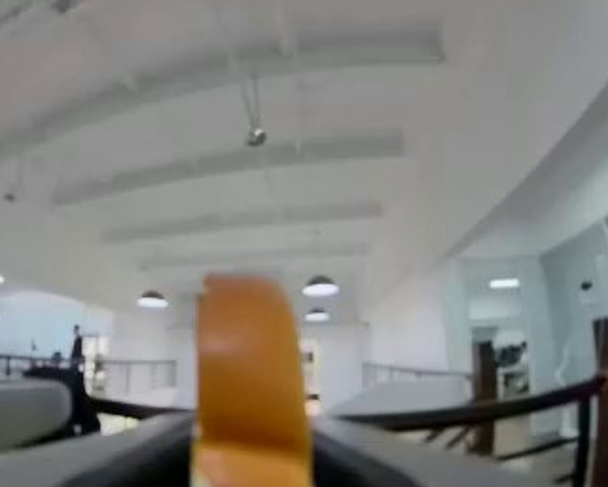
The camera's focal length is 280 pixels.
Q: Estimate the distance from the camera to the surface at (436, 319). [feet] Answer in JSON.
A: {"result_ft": 11.2}
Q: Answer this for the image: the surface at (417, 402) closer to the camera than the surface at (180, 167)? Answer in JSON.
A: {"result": true}
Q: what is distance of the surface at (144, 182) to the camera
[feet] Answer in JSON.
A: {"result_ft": 11.7}
